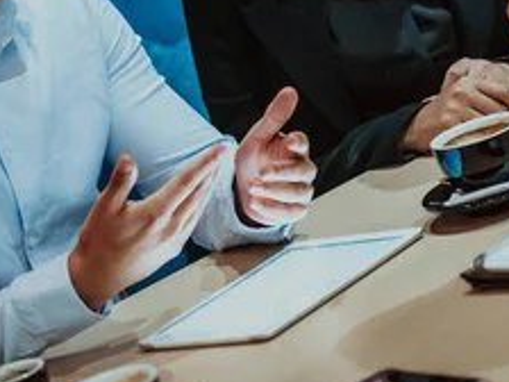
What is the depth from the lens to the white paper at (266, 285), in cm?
179.5
